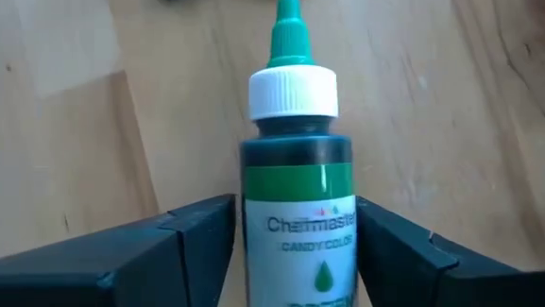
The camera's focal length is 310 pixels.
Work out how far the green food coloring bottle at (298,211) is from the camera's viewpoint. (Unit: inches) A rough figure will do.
Depth: 3 inches.
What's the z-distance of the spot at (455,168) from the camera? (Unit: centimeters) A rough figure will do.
10 centimeters, roughly.
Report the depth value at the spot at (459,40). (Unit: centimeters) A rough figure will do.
Estimated at 10 centimeters.
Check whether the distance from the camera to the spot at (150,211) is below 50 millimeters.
Nope.
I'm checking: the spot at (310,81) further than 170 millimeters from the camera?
Nope.
